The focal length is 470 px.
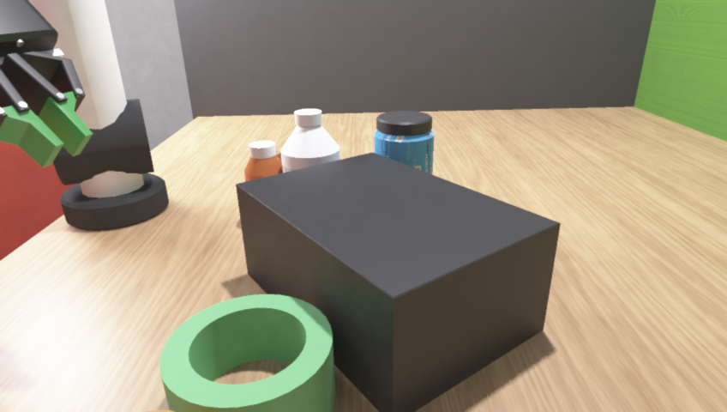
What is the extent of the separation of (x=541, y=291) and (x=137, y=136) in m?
0.48

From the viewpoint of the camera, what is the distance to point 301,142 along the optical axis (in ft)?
1.70

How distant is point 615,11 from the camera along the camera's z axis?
108.7 centimetres

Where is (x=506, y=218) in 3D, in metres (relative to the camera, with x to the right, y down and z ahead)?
(0.109, 0.009, 0.360)

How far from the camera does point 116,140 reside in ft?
1.85

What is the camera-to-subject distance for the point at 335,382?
342mm

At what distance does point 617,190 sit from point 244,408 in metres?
0.61

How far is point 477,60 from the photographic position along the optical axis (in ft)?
3.69

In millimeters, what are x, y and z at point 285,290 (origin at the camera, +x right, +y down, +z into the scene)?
(-66, 72, 403)

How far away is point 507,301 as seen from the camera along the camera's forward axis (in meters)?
0.34

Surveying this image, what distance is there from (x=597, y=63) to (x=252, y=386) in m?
1.15

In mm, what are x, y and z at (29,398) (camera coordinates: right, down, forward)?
(-236, 136, 334)

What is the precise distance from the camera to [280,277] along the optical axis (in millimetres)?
405

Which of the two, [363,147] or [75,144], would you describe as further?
[363,147]

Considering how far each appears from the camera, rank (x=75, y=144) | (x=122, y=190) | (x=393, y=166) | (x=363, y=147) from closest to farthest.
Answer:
(x=75, y=144) < (x=393, y=166) < (x=122, y=190) < (x=363, y=147)

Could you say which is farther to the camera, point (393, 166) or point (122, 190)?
point (122, 190)

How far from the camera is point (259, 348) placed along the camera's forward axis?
0.36 metres

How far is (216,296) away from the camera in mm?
446

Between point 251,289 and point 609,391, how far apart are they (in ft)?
1.02

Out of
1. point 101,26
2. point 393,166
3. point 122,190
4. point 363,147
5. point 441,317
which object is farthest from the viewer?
point 363,147

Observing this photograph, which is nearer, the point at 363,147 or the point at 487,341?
the point at 487,341

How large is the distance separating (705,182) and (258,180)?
649 mm

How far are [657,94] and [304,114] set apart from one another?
0.94 metres
